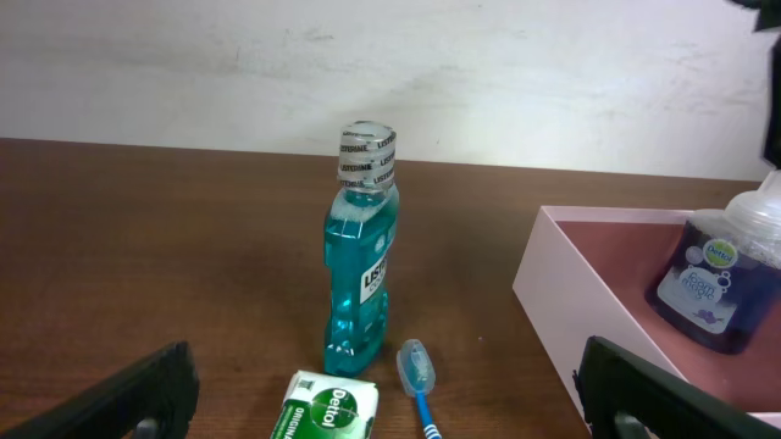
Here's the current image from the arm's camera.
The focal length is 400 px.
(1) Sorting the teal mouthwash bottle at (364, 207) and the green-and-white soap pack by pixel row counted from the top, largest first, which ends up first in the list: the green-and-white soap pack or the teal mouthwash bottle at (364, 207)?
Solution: the green-and-white soap pack
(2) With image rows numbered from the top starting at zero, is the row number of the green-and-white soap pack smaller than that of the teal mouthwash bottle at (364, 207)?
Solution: no
